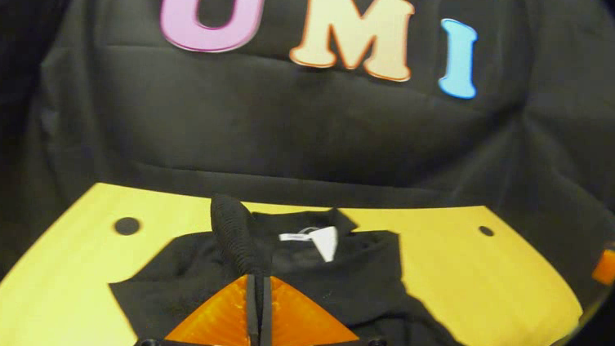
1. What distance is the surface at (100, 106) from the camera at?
50.7 centimeters
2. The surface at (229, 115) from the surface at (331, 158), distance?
28.5 centimeters
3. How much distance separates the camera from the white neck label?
42.4 centimeters
